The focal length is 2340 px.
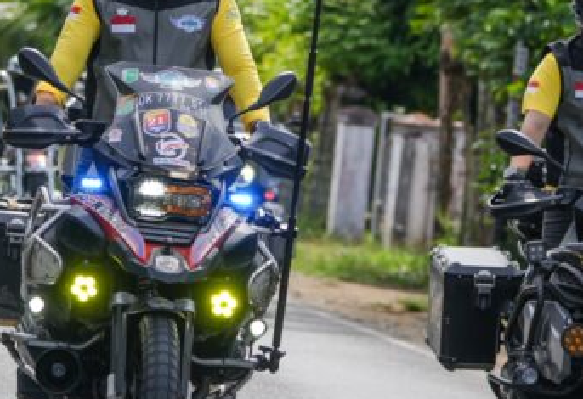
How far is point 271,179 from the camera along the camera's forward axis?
24985 mm

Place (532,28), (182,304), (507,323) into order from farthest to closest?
(532,28), (507,323), (182,304)

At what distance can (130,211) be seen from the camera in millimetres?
8130

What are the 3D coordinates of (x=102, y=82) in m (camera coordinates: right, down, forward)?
(-0.72, -0.45, 8.89)

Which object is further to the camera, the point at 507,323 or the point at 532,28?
the point at 532,28

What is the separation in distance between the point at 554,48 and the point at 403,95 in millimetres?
26393

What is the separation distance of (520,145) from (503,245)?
54.6 ft

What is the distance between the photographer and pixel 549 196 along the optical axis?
29.6 ft

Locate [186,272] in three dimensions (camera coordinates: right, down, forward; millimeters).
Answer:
(-360, 250, 7986)

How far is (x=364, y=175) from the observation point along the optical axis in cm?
3140

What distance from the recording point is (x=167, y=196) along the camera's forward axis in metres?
8.12

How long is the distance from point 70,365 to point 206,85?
3.69ft

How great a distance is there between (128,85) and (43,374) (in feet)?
3.60

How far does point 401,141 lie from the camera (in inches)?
1199

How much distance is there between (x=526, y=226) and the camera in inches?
381

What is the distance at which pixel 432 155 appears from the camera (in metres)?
29.9

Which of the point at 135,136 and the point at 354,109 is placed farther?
the point at 354,109

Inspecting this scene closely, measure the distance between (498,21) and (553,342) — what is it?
47.3ft

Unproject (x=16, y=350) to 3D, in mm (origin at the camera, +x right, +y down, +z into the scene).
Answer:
(-1010, 555, 8571)

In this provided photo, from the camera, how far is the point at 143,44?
8.93 meters

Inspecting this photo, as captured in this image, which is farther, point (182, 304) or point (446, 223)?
point (446, 223)

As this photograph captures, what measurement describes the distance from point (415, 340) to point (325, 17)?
51.4ft

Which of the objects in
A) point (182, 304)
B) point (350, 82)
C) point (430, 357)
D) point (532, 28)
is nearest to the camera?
point (182, 304)
